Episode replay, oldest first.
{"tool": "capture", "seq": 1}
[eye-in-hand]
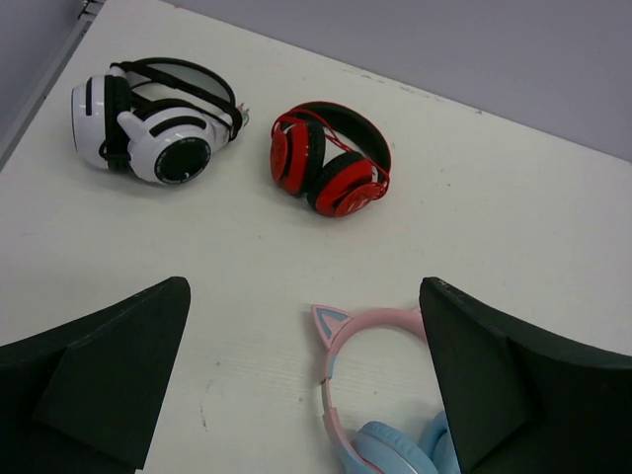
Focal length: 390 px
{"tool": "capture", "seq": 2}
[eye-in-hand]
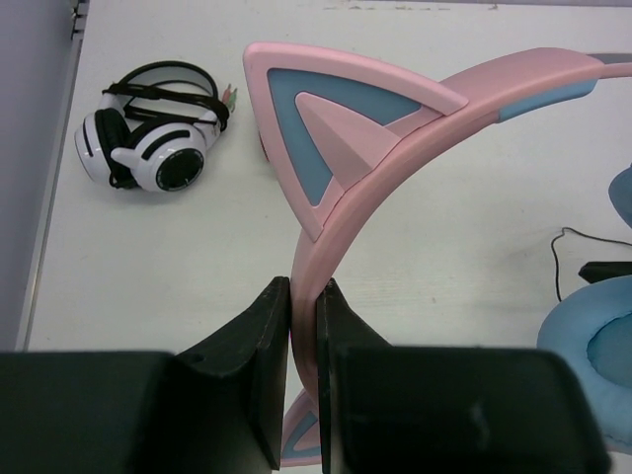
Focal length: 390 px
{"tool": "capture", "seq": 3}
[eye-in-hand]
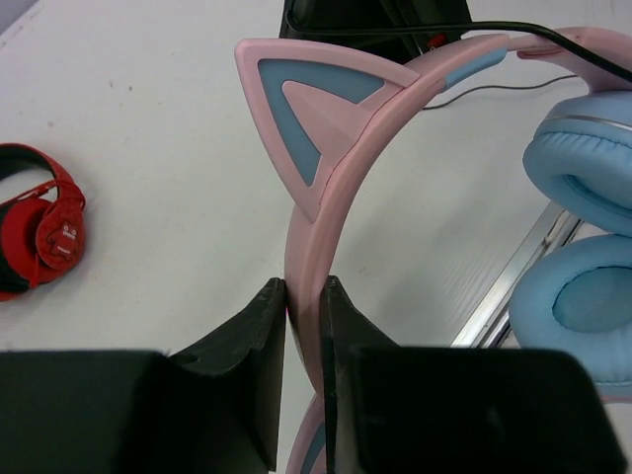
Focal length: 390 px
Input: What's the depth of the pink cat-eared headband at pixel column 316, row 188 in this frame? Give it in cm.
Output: 11.9
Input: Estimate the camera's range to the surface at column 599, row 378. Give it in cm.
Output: 17.3
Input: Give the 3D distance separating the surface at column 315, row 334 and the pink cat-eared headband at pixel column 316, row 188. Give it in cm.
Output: 4.8
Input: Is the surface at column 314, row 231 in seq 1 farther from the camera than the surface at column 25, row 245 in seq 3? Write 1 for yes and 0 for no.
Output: 1
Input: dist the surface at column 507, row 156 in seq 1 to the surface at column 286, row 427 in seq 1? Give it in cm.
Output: 58.0
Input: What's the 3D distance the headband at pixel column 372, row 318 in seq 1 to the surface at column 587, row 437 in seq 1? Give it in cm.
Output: 38.8
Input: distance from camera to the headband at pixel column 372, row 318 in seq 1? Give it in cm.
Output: 44.4
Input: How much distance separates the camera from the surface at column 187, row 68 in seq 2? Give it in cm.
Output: 53.4
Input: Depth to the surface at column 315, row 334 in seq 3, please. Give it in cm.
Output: 12.8
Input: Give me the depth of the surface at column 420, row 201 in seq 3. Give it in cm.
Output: 43.1
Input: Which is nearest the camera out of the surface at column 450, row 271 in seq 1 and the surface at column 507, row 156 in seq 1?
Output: surface at column 450, row 271 in seq 1
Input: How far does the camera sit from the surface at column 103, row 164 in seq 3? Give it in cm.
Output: 45.9
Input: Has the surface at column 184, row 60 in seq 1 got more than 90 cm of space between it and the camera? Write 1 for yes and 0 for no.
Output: 0
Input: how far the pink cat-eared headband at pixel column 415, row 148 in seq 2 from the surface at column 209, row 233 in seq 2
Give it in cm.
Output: 43.9
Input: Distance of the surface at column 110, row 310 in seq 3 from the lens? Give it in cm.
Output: 41.6
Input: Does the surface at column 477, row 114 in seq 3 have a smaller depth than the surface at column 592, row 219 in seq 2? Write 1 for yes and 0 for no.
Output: 1
